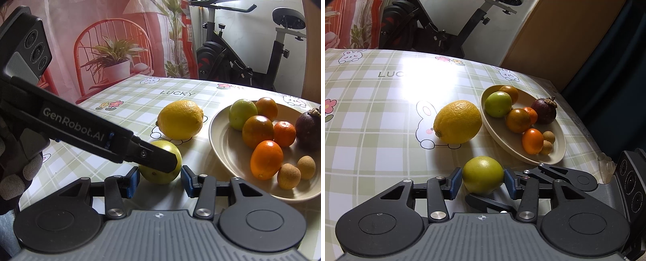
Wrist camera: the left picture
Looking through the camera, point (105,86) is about 0.683 meters away.
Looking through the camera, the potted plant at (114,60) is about 0.651 meters away.
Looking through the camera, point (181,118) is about 0.186 meters away.
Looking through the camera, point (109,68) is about 0.653 meters away.
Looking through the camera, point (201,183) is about 0.098 meters away.
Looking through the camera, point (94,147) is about 0.071 meters away.
